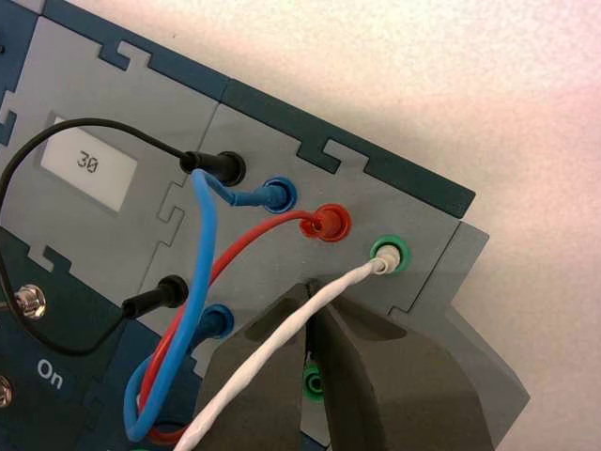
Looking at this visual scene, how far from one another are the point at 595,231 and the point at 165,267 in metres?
0.16

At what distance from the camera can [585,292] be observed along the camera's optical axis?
141 millimetres

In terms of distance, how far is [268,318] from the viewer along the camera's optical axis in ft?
0.32

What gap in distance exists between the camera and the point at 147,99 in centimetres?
16.1

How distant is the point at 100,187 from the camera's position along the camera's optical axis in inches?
6.73

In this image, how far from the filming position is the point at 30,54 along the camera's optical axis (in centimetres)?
17.4

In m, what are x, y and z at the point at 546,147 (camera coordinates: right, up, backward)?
(0.085, 0.027, -0.140)

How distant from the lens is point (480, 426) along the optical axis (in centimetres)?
7.2

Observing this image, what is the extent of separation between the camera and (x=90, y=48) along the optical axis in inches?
6.53

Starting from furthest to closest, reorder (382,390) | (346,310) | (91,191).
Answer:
(91,191) > (346,310) > (382,390)

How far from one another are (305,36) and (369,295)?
0.10m

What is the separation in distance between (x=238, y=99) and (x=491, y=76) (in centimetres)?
9.1

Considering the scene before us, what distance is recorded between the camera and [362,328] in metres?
0.10

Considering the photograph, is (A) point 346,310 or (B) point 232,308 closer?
(A) point 346,310

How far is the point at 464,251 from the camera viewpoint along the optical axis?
13.5cm

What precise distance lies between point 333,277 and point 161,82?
4.07 inches

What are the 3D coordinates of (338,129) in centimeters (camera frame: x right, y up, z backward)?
(1.3, 3.4, -14.3)

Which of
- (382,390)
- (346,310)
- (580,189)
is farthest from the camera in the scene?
(580,189)

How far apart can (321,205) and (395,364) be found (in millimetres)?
76

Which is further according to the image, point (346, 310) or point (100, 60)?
point (100, 60)

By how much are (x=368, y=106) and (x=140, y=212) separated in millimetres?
103

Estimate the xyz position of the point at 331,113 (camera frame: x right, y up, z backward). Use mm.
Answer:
(12, 44, -156)

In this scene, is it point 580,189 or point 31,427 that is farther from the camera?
point 31,427
